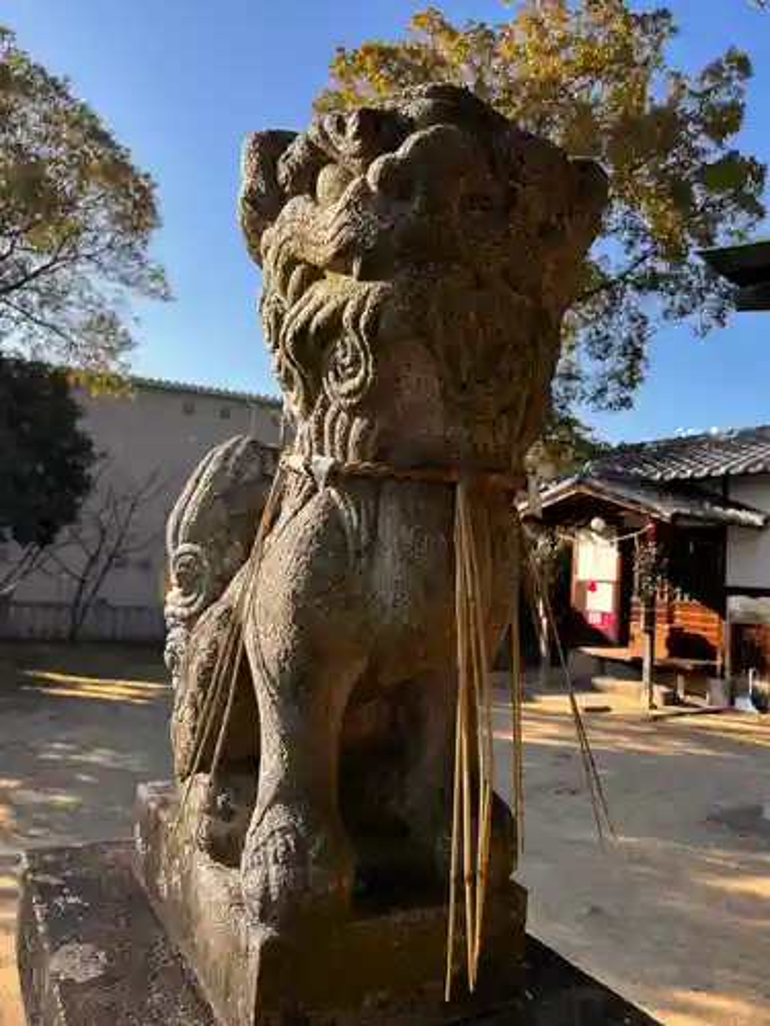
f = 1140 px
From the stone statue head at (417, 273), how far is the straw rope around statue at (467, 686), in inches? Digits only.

15

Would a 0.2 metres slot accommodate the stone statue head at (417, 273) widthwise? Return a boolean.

False

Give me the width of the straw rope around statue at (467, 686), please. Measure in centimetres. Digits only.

37

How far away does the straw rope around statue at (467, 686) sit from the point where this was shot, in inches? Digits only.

41

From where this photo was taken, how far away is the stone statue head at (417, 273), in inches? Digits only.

41

